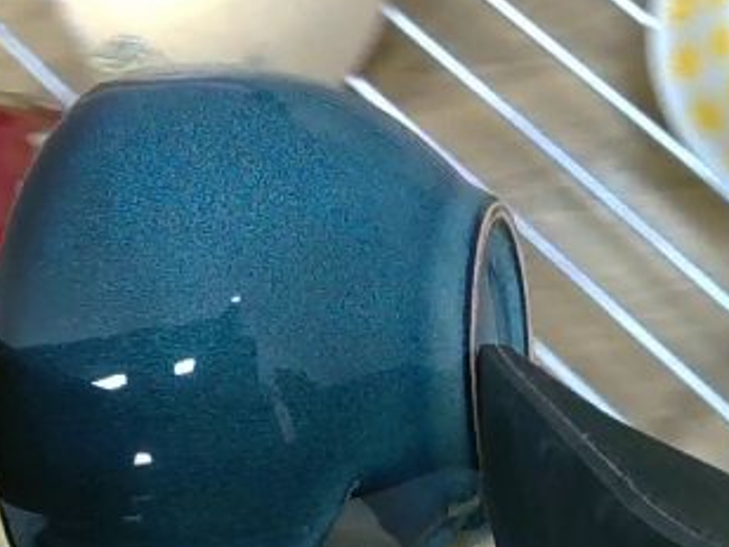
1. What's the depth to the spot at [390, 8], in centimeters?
34.2 cm.
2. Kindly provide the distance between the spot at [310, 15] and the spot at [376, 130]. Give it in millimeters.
127 mm.
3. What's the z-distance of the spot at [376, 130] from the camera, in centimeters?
14.9 cm.
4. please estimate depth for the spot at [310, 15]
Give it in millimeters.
264 mm.
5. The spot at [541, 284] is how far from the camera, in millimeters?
333 mm.
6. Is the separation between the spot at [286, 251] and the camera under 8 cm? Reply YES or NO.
NO.
